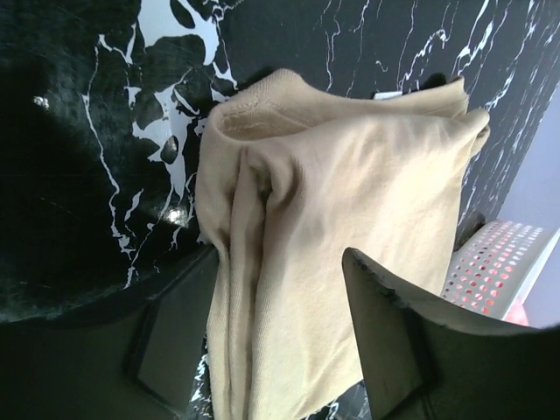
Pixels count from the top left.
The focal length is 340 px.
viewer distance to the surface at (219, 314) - 15.0 centimetres
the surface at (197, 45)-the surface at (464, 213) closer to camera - The surface at (197, 45)
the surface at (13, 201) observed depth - 9.4 centimetres
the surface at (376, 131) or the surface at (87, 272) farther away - The surface at (376, 131)
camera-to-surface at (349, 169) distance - 15.4 centimetres
